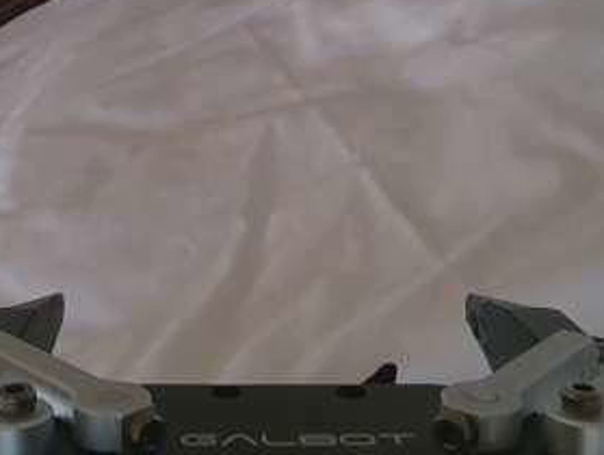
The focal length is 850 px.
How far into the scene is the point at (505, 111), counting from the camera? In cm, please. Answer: 42.4
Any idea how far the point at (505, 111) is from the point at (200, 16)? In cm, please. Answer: 42.8
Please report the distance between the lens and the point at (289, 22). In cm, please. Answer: 68.0
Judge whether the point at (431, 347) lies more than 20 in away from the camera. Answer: no
